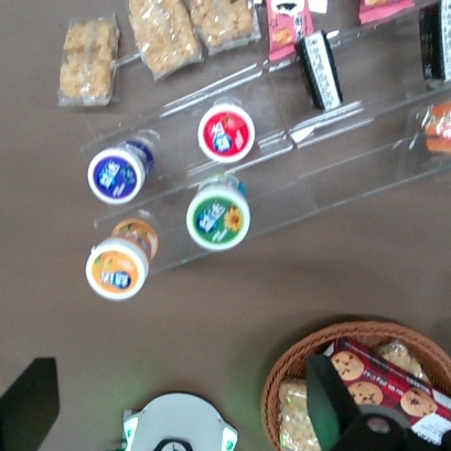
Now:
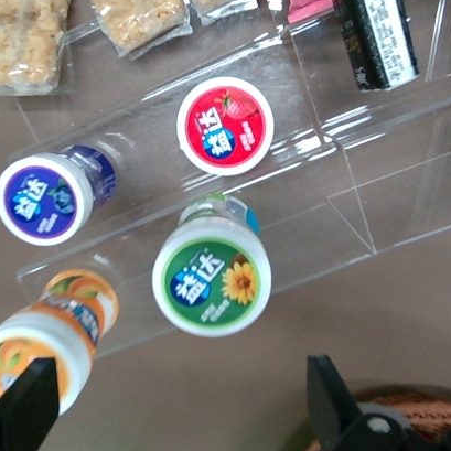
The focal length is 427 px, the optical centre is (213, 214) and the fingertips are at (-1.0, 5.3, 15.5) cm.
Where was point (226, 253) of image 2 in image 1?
[226, 203]
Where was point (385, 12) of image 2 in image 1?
[322, 66]
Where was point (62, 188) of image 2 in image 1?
[128, 168]
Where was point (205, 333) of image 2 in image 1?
[213, 247]
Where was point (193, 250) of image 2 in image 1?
[209, 202]
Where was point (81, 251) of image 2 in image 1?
[134, 209]
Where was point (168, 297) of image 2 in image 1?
[195, 227]
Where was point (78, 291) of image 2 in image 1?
[137, 230]
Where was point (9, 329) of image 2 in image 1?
[105, 245]
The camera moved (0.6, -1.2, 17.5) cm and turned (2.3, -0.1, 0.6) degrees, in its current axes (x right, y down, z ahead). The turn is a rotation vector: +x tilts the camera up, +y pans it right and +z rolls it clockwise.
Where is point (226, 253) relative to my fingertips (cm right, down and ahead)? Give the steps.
Same point in image 1: (226, 203)
Lens distortion: small
With the camera's turn undone = (226, 203) rotated by (-2.3, 0.1, -0.6) degrees = (227, 220)
Parallax in y = 220 - 253 = -33 px
Pixels from centre = 220 - 214 = 6 px
Depth = (focal length * move down - pixels from centre * move ahead) / parallax = (427 * (-1.2) - 6 * 17.5) / (-33) = (-512.4 - 105) / (-33) = -617.4 / (-33) = 18.7 cm
Right of the camera = (x - centre x) * depth / focal length = (226 - 213) * 18.7 / 427 = 0.6 cm
Down from the camera = (y - centre y) * depth / focal length = (253 - 214) * 18.7 / 427 = 1.7 cm
Offset = (right, down, depth) - fingertips = (0.6, 1.7, 18.7) - (-1.0, 5.3, 15.5) = (1.6, -3.6, 3.2) cm
Would the fingertips close on that exact spot? no
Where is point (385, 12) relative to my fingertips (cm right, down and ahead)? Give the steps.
Same point in image 1: (322, 66)
Lens distortion: small
With the camera's turn undone = (322, 66) rotated by (-2.3, 0.1, -0.6) degrees = (320, 84)
Parallax in y = 84 - 12 = 72 px
Pixels from centre = 84 - 214 = -130 px
Depth = (focal length * move down - pixels from centre * move ahead) / parallax = (427 * (-1.2) - (-130) * 17.5) / 72 = (-512.4 - (-2275)) / 72 = 1762.6 / 72 = 24.5 cm
Right of the camera ≈ 10.0 cm
Down from the camera ≈ -11.8 cm
Offset = (right, down, depth) - fingertips = (10.0, -11.8, 24.5) - (-1.0, 5.3, 15.5) = (11.0, -17.1, 9.0) cm
Would the fingertips close on that exact spot? no
